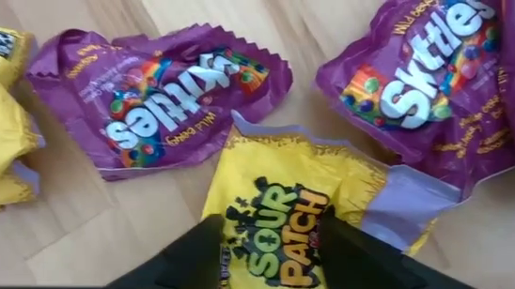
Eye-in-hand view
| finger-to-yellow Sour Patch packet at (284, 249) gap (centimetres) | 1.8 |
